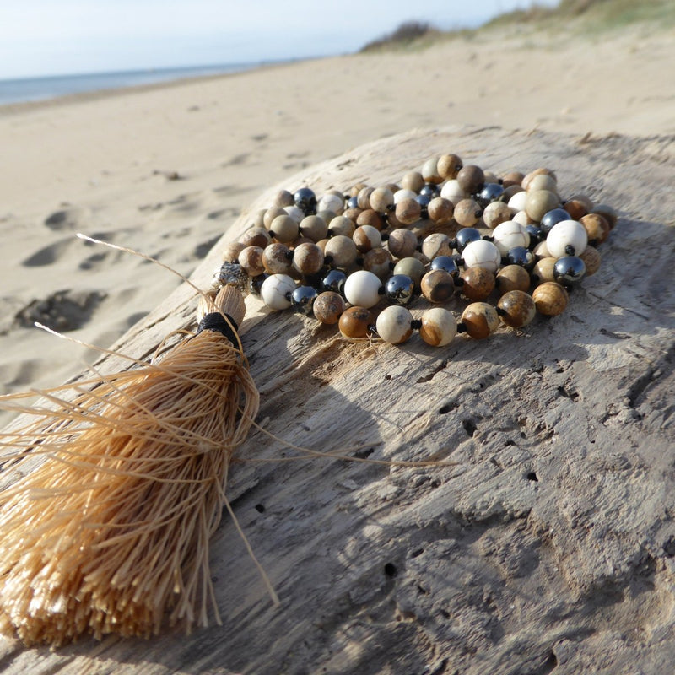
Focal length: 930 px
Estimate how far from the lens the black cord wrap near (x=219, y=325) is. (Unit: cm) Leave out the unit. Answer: 20.1
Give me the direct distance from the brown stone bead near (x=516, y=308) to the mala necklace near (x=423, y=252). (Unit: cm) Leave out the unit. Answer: 3.6
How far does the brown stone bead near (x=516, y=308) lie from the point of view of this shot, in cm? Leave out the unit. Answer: 19.3
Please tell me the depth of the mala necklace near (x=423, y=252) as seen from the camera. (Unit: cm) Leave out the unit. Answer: 22.2
